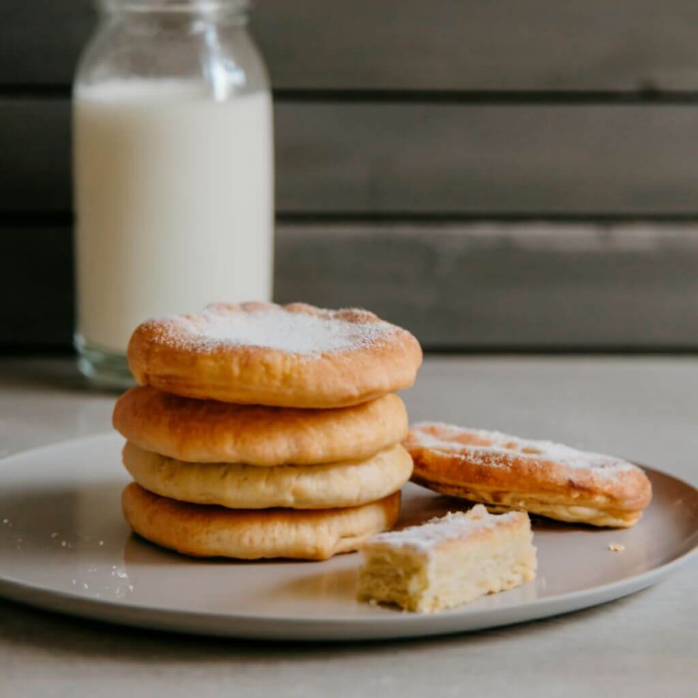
camera range to the golden brown pastry @ [257, 429]: 23.8 inches.
point [148, 577] depth: 23.4 inches.
point [148, 577] / the golden brown pastry @ [257, 429] distance: 2.4 inches.
camera-to-point [42, 568] distance: 23.5 inches.
depth reading for point [43, 521]: 25.6 inches.
